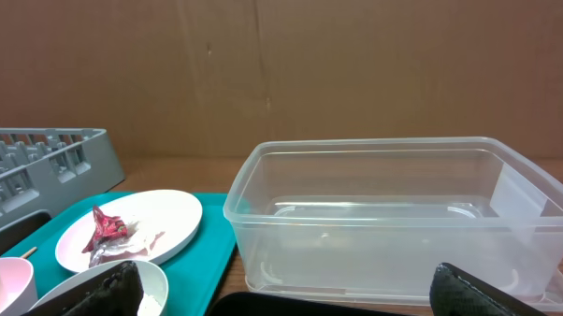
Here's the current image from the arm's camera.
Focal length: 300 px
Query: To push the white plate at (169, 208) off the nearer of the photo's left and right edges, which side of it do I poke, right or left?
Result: Right.
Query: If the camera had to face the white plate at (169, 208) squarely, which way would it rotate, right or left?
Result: Left.
